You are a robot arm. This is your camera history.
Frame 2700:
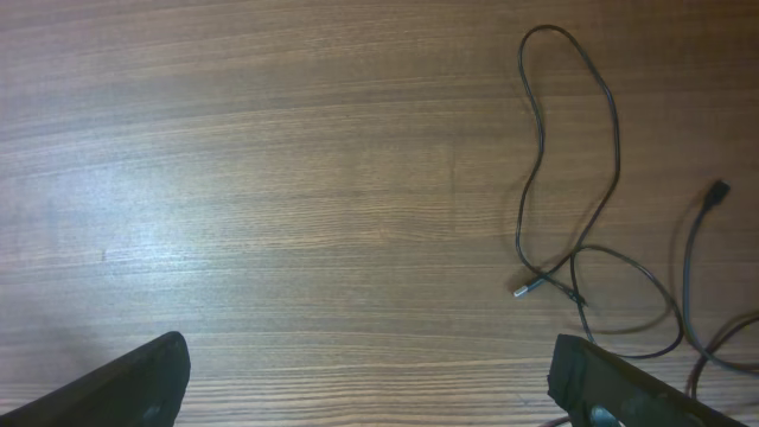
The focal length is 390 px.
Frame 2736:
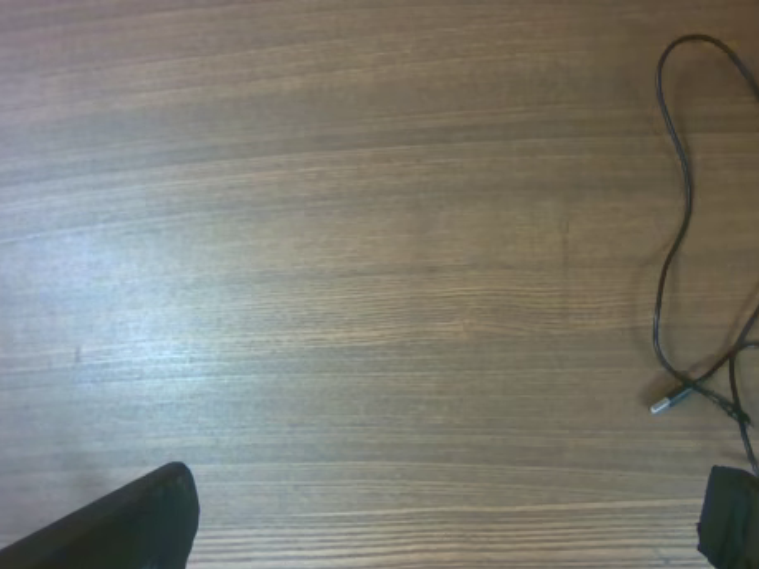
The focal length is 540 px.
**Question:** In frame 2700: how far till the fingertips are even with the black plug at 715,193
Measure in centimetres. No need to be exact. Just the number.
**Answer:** 28

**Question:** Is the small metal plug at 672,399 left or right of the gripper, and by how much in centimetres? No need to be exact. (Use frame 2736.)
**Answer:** right by 15

